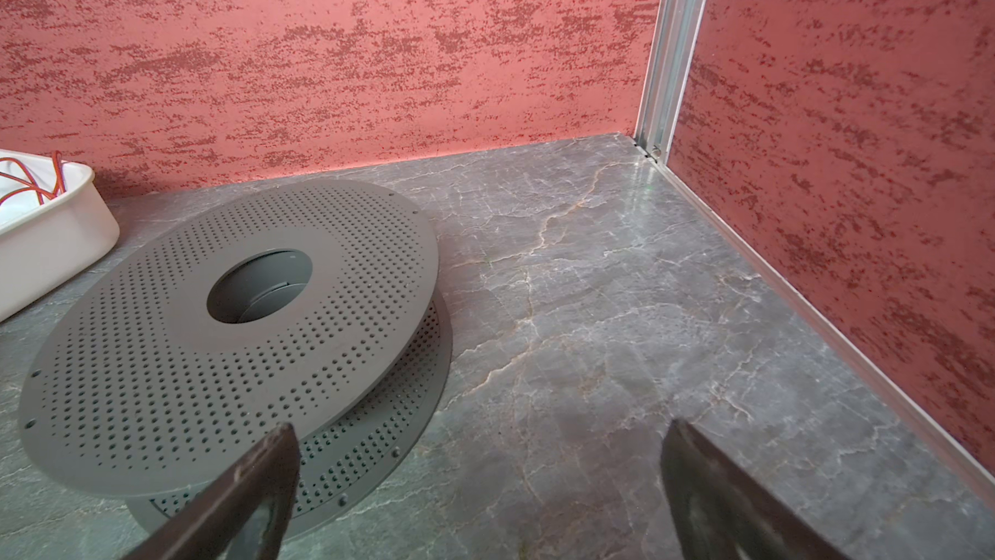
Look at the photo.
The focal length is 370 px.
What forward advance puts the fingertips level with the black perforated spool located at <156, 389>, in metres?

0.053 metres

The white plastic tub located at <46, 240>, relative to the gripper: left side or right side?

left

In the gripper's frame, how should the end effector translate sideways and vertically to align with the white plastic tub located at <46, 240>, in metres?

left by 0.337 metres / down by 0.049 metres

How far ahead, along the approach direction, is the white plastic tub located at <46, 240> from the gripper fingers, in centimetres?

20.2 centimetres

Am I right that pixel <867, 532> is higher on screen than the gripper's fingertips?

no

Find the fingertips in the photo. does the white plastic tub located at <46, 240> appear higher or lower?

higher

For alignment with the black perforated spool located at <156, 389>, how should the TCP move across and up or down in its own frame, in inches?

left by 5.3 inches / down by 1.5 inches

